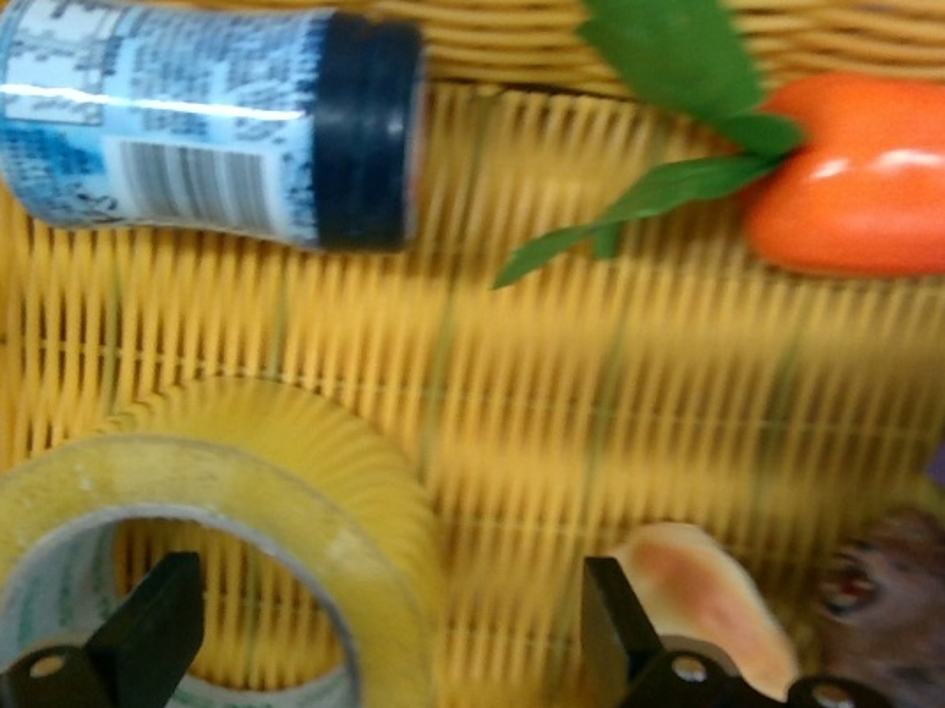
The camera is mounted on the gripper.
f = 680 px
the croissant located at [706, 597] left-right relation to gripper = right
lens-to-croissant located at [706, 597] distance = 6 inches
